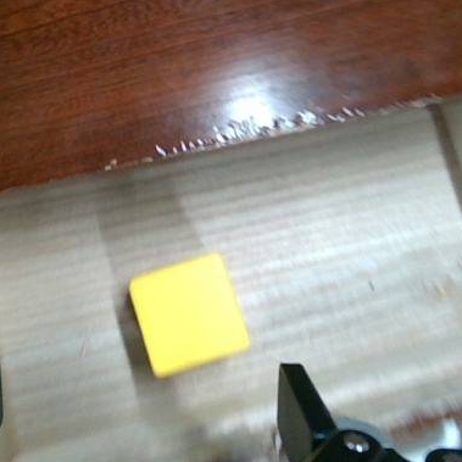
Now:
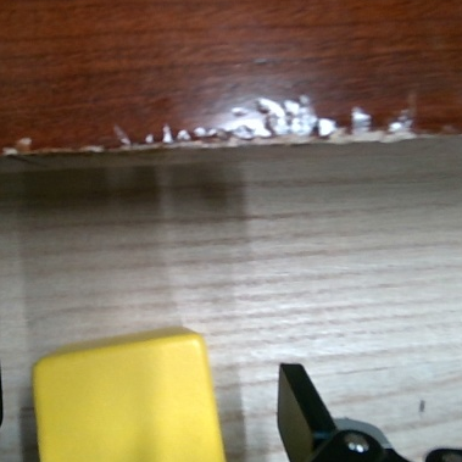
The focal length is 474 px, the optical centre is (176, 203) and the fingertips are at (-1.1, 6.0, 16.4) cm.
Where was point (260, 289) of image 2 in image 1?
[255, 227]
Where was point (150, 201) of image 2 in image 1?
[176, 182]
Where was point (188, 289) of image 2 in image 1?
[209, 234]
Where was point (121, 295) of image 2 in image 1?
[167, 244]
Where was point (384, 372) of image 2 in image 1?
[344, 269]
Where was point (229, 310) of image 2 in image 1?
[237, 243]
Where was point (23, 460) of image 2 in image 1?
[126, 349]
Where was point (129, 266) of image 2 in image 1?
[169, 225]
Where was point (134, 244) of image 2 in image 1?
[170, 210]
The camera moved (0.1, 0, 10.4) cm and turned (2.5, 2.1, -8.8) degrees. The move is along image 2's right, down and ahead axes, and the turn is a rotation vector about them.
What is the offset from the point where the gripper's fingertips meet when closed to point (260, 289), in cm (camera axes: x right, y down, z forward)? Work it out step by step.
Match in image 1: (255, 227)
Lens distortion: small
With the camera's turn undone = (255, 227) rotated by (-2.5, -2.1, 8.8) degrees = (231, 258)
Disparity in y = 258 − 289 = -31 px
Pixels from centre = 258 − 203 = 55 px
Depth = (focal length × move down − pixels from centre × move ahead) / disparity = (474 × 0 − 55 × 10.4) / (-31) = (0 − 572) / (-31) = -572 / (-31) = 18.5 cm
Right of the camera = (x − centre x) × depth / focal length = (260 − 176) × 18.5 / 474 = 3.3 cm
Down from the camera = (y − centre y) × depth / focal length = (289 − 203) × 18.5 / 474 = 3.4 cm
From the fingertips = (right, down, depth) − fingertips = (3.3, 3.4, 18.5) − (-1.1, 6.0, 16.4) = (4.4, -2.6, 2.1) cm
Between the fingers? no
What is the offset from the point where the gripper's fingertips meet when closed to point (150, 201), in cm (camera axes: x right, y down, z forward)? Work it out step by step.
Match in image 1: (176, 182)
Lens distortion: small, but the point shifts too little to triangulate reliably
Depth ≈ 19.3 cm
Right of the camera = (x − centre x) × depth / focal length = (150 − 176) × 19.3 / 474 = -1.1 cm
Down from the camera = (y − centre y) × depth / focal length = (201 − 203) × 19.3 / 474 = -0.1 cm
From the fingertips = (right, down, depth) − fingertips = (-1.1, -0.1, 19.3) − (-1.1, 6.0, 16.4) = (0.0, -6.1, 2.9) cm
Between the fingers? no
